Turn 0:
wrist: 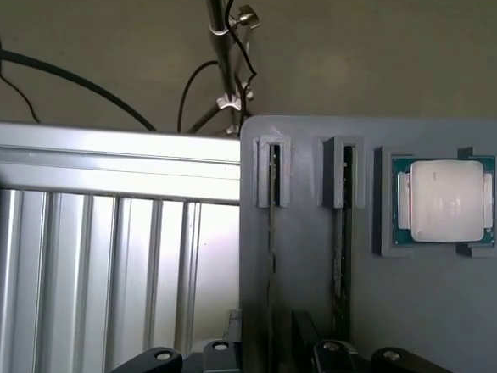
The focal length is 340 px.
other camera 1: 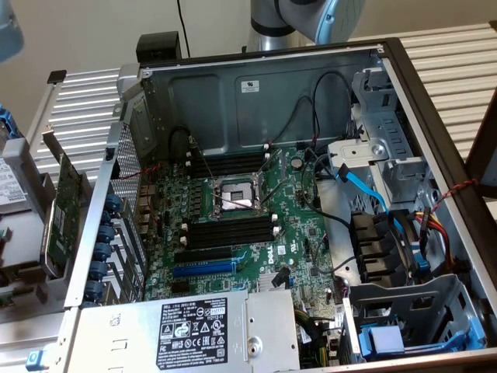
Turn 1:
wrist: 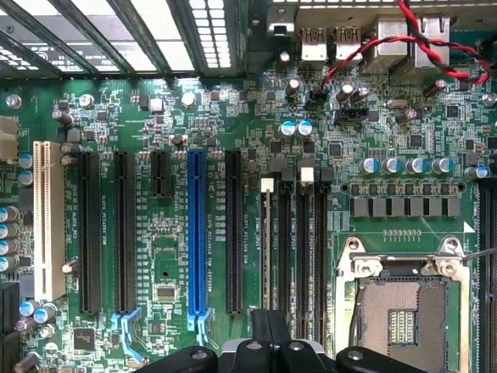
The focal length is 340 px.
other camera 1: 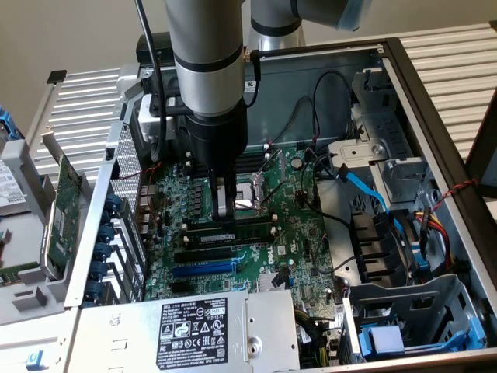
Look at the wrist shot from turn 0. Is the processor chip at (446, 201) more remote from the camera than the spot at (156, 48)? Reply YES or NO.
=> NO.
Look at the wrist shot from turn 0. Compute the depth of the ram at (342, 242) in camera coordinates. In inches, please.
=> 7.1 inches.
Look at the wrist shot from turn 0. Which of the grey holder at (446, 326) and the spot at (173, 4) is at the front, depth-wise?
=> The grey holder at (446, 326).
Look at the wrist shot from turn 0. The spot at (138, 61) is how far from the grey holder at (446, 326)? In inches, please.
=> 43.2 inches.
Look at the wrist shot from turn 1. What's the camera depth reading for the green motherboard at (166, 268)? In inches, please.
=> 7.4 inches.
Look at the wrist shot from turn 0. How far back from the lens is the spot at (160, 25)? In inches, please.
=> 42.0 inches.
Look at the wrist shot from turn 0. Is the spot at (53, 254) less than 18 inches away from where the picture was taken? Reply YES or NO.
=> YES.
